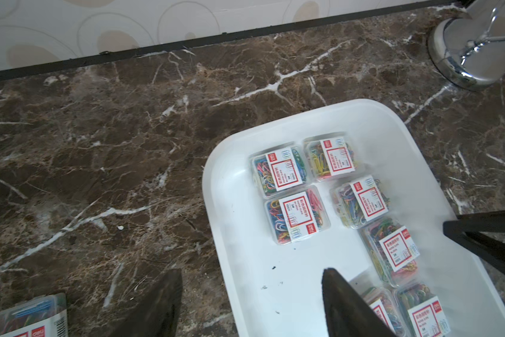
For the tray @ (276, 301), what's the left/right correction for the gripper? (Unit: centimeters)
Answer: 2.9cm right, approximately.
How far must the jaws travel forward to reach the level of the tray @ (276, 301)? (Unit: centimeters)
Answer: 7.9cm more.
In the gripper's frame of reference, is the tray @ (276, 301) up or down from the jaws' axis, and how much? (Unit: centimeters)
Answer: Move the gripper 14.8cm down.
